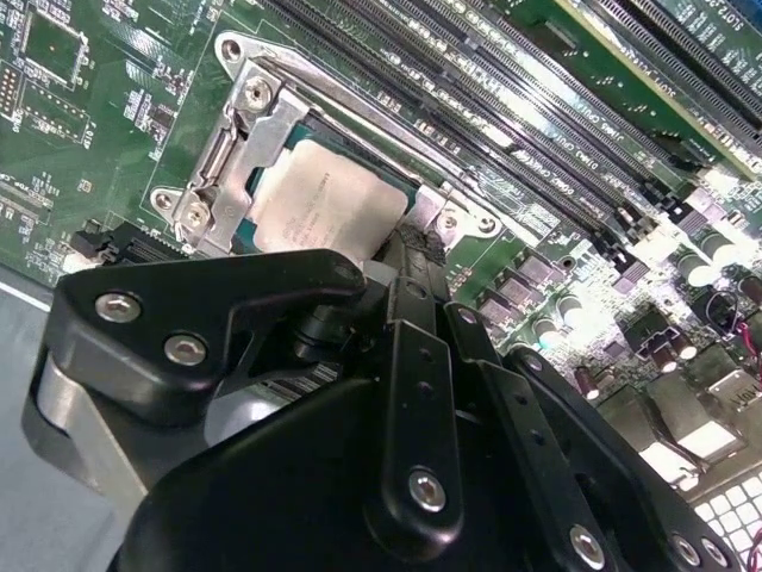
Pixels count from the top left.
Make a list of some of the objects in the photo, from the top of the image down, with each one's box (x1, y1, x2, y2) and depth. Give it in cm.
green computer motherboard: [0, 0, 762, 410]; 13.8 cm
green RAM module: [499, 0, 756, 180]; 10.6 cm

